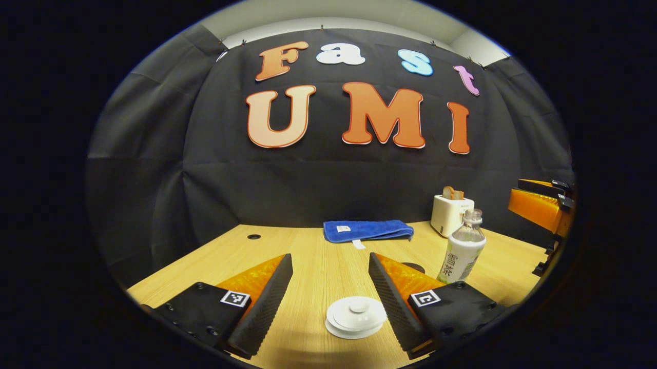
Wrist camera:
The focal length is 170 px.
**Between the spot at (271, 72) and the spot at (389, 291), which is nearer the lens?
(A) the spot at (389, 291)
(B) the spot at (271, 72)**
A

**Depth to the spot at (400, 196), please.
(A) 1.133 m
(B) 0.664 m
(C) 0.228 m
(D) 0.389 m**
B

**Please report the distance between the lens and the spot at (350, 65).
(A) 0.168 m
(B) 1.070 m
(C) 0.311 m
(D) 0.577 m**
D

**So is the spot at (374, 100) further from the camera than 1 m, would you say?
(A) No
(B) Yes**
A

